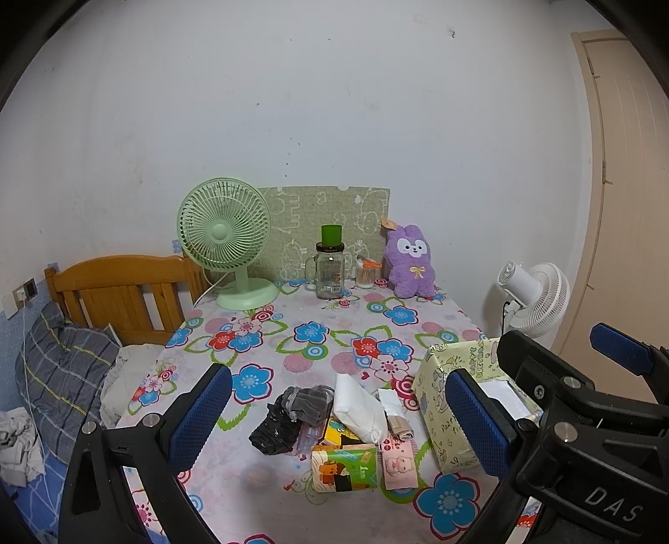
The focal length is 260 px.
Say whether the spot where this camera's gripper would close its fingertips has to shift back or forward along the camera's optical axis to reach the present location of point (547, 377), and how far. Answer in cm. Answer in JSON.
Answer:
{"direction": "back", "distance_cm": 6.6}

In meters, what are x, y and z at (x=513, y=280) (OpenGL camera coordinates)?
(0.566, 0.037, -0.688)

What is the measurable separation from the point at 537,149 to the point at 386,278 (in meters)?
0.820

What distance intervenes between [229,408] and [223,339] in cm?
19.3

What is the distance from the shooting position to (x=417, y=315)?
1.970 feet

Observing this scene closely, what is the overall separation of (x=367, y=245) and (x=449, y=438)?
62.2cm

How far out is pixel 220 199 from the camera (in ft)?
1.507

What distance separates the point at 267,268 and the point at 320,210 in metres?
0.239

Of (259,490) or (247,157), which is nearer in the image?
(259,490)

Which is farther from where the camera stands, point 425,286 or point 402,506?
point 425,286

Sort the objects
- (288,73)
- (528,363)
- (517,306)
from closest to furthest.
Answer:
(528,363) → (288,73) → (517,306)

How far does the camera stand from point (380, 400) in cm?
34.2

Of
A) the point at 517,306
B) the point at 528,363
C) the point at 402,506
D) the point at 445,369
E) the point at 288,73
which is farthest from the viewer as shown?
the point at 517,306

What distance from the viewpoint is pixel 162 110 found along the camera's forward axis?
1.646 feet

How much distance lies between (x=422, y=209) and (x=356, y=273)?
287 millimetres

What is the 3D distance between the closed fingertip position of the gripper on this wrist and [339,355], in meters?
0.346

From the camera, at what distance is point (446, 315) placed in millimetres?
598

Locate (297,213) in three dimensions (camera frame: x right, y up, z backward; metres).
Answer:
(-0.113, 0.228, -0.712)

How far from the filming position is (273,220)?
2.337 ft

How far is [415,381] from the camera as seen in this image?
35.5cm

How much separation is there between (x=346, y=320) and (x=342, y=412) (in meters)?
0.323

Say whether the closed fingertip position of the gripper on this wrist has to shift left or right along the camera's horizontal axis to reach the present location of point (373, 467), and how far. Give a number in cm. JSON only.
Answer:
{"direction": "right", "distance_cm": 4.0}

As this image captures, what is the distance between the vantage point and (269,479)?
0.788 ft

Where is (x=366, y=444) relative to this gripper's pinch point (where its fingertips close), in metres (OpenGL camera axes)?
(0.034, -0.138, -0.125)

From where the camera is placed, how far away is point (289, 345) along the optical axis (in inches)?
19.36

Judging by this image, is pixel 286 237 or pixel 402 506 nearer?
pixel 402 506

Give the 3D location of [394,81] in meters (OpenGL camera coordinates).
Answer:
(0.168, 0.621, -0.556)
